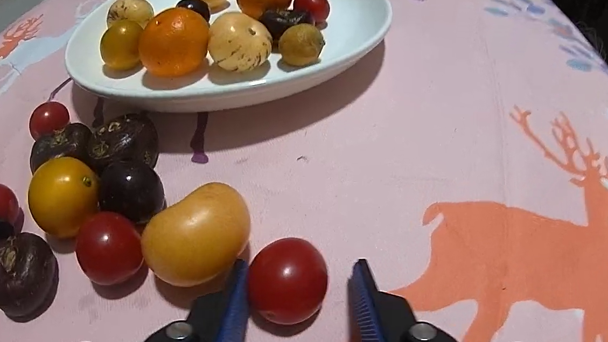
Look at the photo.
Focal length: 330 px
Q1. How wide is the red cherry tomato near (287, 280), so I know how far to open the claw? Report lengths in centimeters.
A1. 2.7 centimeters

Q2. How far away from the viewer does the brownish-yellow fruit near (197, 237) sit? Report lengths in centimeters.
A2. 10.6 centimeters

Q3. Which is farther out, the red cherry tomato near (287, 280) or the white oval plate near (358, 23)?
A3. The white oval plate

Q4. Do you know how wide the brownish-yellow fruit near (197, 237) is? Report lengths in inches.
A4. 1.2 inches

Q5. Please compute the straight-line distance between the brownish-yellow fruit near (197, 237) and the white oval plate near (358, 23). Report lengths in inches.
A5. 8.2 inches

